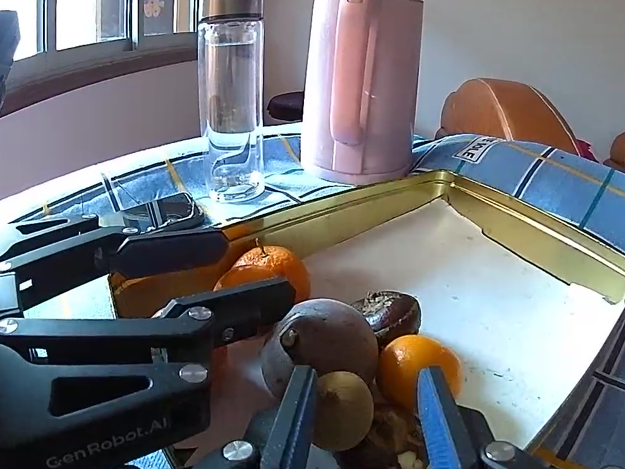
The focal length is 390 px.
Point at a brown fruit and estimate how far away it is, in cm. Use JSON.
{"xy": [323, 333], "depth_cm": 15.1}
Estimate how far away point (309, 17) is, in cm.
203.5
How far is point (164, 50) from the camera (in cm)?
132.1
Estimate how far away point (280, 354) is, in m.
0.15
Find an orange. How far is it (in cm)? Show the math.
Position in the image: (407, 356)
Edge pixels: (378, 385), (455, 355)
Apparent size = √((455 - 378)² + (385 - 355)²) = 83 px
True size ≈ 3.7 cm
Distance from the camera = focal length · true size / apparent size = 390 · 3.7 / 83 = 17.4 cm
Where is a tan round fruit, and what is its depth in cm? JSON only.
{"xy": [344, 404], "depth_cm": 11.8}
